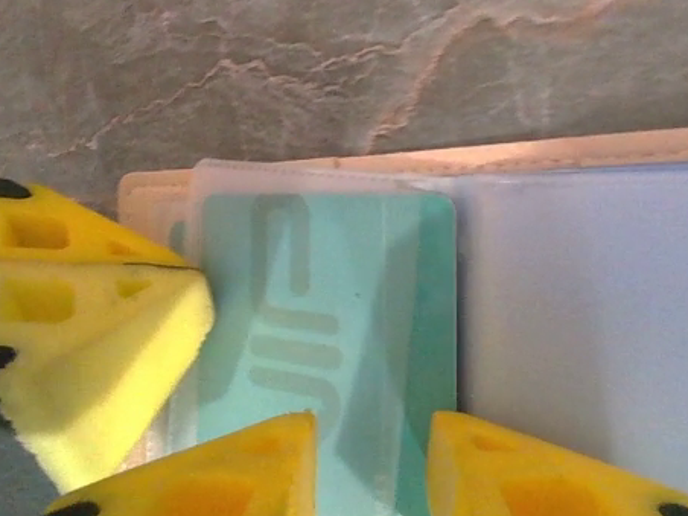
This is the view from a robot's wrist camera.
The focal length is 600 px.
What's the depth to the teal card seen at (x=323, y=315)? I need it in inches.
4.2 in

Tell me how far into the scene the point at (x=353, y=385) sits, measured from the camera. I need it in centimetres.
10.3 cm

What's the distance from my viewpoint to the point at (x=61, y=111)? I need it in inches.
6.3 in

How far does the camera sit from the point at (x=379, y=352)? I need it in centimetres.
10.0 cm

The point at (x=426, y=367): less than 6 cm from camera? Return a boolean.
false

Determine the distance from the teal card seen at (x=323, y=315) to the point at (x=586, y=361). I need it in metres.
0.044 m

